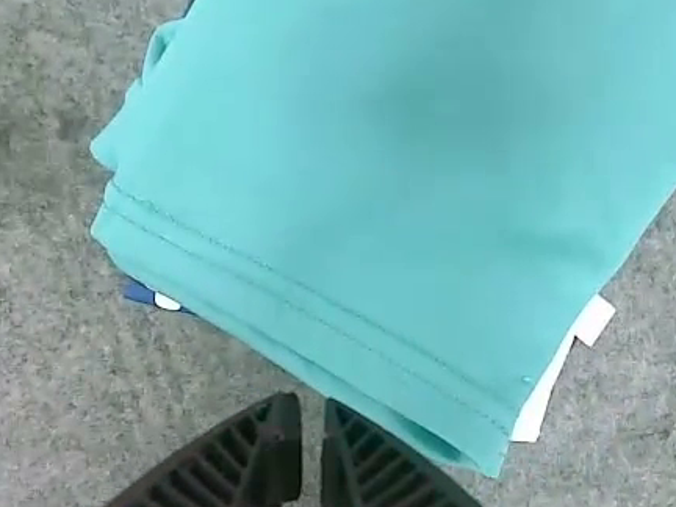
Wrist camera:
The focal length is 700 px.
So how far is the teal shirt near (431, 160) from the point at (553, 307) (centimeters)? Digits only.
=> 5.4
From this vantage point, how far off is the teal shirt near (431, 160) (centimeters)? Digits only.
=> 19.8
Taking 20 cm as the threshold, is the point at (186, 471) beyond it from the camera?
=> No
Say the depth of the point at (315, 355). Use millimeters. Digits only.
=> 204
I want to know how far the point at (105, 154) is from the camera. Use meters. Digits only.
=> 0.218
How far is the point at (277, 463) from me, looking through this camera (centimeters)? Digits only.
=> 12.1
